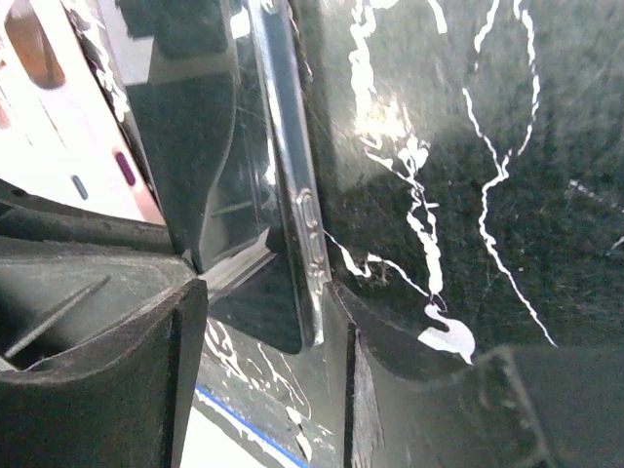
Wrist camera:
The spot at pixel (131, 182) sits 22 centimetres from the camera.
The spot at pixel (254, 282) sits 17 centimetres from the camera.
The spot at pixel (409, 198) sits 12 centimetres from the camera.
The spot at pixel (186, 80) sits 14 centimetres from the camera.
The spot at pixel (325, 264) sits 15 centimetres from the camera.
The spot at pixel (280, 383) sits 25 centimetres from the camera.
